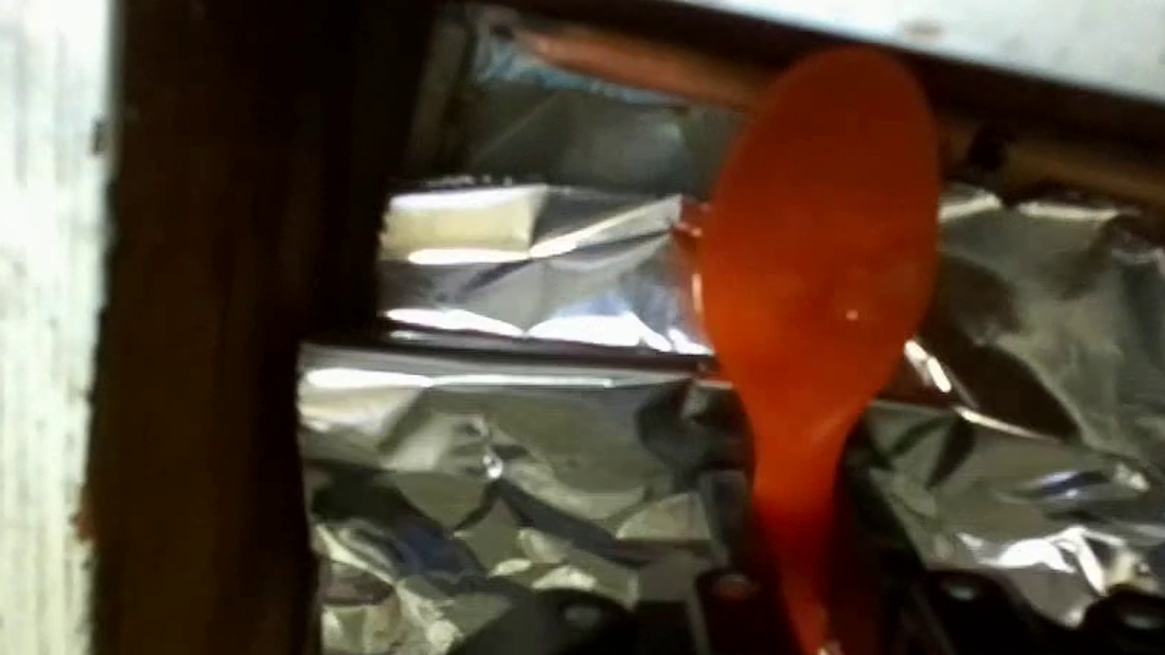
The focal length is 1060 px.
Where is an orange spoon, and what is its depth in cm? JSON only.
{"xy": [819, 215], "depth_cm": 14.5}
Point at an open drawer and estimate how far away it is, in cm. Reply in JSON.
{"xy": [5, 481], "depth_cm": 11.6}
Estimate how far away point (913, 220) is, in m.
0.14
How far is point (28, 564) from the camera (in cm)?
12.0
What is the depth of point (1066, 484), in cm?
16.2
